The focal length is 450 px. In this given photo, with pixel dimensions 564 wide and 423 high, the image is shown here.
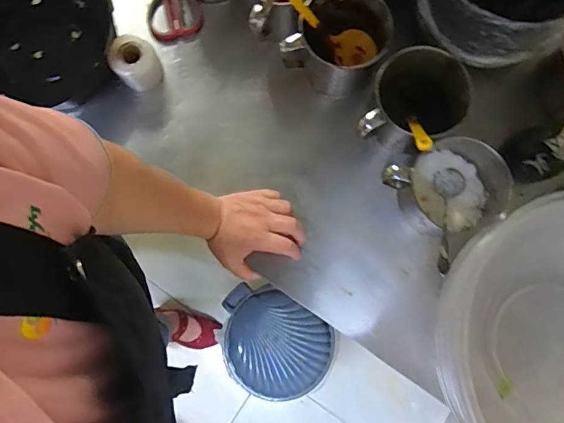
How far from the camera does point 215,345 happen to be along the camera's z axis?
4.676ft

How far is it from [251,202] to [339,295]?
0.566 ft

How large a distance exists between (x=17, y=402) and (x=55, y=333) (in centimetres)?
4.7

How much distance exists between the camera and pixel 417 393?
4.547 feet

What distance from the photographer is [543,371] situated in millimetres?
527

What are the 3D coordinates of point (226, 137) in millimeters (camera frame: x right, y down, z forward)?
(-75, -101, 612)

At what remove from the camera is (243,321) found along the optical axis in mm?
1093

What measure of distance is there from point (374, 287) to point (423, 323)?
0.248ft

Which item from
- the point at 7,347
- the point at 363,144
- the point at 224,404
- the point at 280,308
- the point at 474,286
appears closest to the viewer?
the point at 7,347

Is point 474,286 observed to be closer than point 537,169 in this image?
Yes

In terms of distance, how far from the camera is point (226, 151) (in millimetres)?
616

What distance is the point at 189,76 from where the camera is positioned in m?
0.636

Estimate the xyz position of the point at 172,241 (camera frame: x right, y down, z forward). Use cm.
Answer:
(-33.0, 8.7, 138.8)

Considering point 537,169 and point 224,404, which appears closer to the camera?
point 537,169

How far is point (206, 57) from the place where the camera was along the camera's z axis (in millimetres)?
638

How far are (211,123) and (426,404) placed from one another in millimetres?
1132

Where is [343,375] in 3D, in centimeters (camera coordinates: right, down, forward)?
(18.8, 49.4, 142.7)

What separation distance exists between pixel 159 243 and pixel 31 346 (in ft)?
3.925

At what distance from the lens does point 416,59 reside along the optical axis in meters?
0.559

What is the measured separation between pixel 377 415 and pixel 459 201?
3.410 ft

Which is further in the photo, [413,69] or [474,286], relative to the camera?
[413,69]

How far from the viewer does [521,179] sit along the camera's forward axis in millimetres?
589

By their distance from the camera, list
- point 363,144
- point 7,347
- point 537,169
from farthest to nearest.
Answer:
point 363,144, point 537,169, point 7,347
